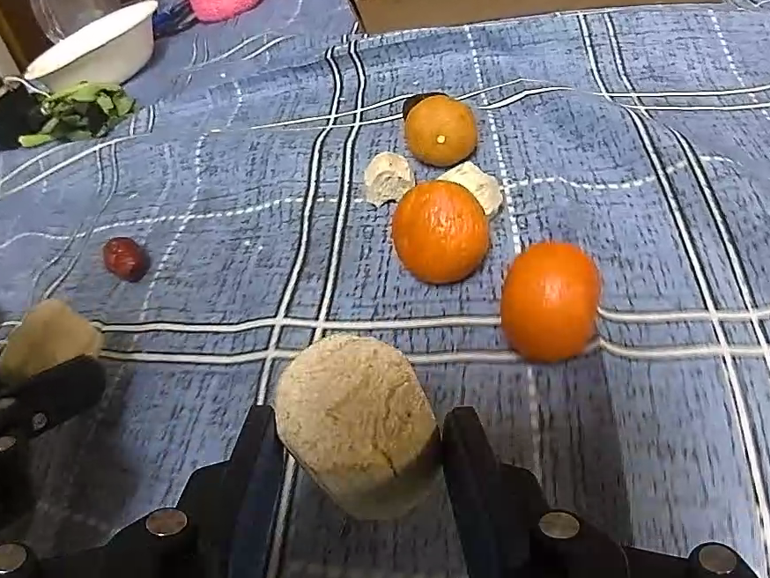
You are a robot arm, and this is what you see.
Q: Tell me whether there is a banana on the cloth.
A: No, there is no banana in view.
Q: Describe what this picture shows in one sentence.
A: A black gripper holds a beige, rounded chunk over a blue plaid cloth scattered with orange fruits, pale pieces and a small dark red item, with a white bowl and green leaves in the background.
Q: Where along the depth axis is the similar beige chunk at x=357, y=434, counting from the camera in inches? Answer in JSON.
A: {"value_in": 4.2}
Q: how wide the similar beige chunk at x=357, y=434 is in inches? Answer in JSON.
A: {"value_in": 1.7}
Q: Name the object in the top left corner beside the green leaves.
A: A white bowl
